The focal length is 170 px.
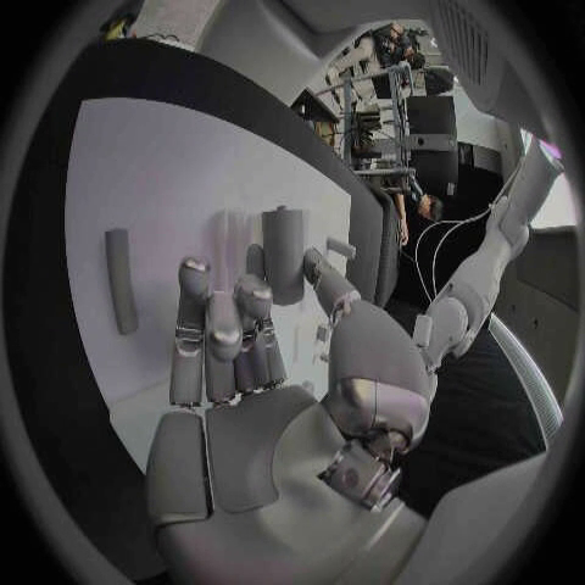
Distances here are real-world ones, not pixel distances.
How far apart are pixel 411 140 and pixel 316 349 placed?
3.956 feet

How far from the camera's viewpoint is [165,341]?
3.96 inches

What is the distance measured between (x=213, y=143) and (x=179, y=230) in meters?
0.061

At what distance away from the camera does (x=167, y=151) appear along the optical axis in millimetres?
77

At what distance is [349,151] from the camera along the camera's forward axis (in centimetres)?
89.1

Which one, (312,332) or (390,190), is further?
(390,190)

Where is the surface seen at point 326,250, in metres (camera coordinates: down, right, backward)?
(-0.049, 0.058, -0.241)

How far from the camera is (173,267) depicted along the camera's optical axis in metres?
0.099

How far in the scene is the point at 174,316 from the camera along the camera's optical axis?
10.5cm

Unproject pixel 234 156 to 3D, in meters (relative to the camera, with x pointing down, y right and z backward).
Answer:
(-0.090, -0.045, -0.115)

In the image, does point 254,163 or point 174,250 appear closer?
point 174,250

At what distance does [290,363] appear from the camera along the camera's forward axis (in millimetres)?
228

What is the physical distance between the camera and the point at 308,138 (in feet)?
0.597

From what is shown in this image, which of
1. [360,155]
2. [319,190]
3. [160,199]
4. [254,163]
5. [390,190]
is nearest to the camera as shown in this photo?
[160,199]

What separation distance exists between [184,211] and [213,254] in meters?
0.035

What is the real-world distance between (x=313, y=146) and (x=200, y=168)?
0.540 ft

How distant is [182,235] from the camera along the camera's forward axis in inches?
3.92

